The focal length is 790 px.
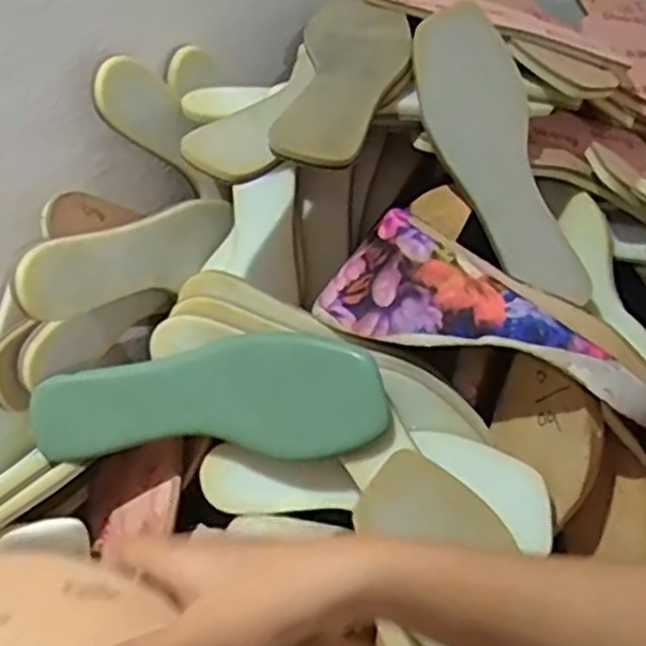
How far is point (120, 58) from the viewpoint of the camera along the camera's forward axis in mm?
557

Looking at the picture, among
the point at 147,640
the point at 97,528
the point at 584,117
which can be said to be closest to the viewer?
the point at 147,640

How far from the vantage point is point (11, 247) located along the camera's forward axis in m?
0.561

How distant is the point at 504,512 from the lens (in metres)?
0.516

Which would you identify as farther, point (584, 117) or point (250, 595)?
point (584, 117)

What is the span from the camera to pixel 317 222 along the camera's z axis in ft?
2.083

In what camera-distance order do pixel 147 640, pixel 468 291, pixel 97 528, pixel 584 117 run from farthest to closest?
pixel 584 117
pixel 97 528
pixel 468 291
pixel 147 640

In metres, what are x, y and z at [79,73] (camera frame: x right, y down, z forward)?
(-0.169, -0.174, 0.566)

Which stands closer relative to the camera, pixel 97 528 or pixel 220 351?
pixel 220 351

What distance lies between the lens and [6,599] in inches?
14.02

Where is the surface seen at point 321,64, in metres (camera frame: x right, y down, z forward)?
(-0.001, -0.188, 0.579)

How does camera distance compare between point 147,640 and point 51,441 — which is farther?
point 51,441

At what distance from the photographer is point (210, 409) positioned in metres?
0.541

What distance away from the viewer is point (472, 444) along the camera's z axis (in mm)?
525

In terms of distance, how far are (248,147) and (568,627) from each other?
1.096 ft

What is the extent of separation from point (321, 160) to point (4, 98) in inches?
8.39

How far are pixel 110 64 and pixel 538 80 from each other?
0.328 m

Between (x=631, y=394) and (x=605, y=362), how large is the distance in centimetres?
3.1

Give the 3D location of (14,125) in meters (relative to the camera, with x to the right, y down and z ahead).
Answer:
(-0.205, -0.131, 0.544)

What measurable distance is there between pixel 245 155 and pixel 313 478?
218mm

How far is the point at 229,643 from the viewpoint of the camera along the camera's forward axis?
1.082 feet

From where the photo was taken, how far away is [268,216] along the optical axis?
604mm

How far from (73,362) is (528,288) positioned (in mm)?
333
